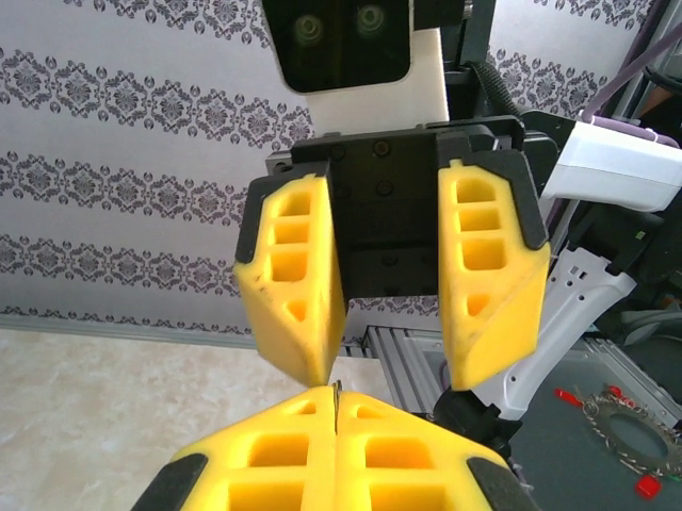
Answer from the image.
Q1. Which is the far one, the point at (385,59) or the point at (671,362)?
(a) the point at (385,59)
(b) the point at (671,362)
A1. b

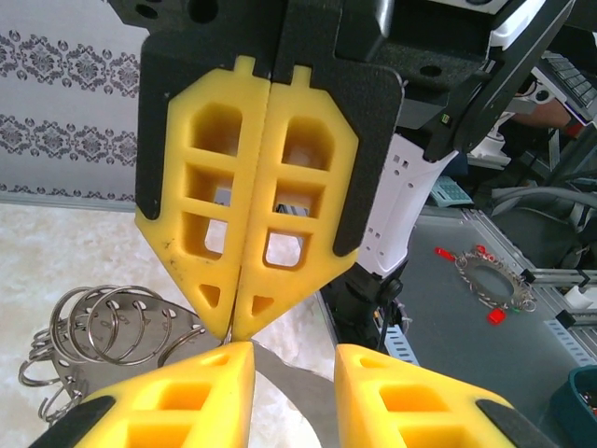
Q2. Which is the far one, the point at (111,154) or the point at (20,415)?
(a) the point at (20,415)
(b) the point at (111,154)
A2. b

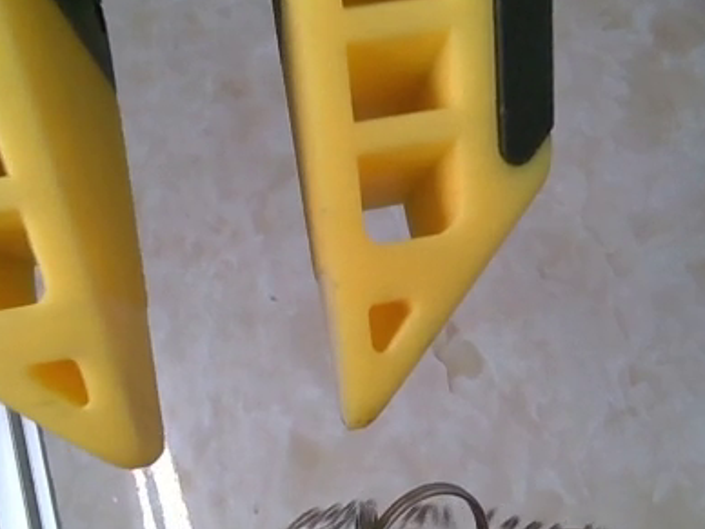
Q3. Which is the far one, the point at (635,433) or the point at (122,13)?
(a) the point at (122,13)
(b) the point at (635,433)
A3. a

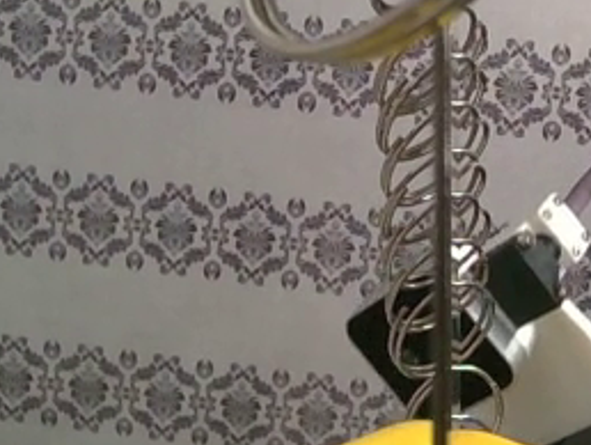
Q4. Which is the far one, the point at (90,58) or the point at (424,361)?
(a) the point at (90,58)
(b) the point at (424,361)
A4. a

